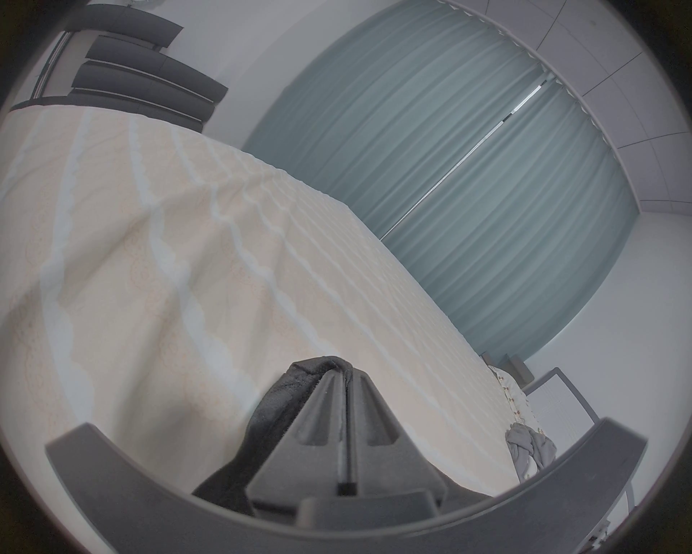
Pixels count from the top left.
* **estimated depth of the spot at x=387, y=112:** 113cm.
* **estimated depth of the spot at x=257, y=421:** 7cm.
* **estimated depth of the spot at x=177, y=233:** 11cm.
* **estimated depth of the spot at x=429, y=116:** 104cm.
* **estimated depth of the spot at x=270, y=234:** 22cm.
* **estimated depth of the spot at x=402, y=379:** 20cm.
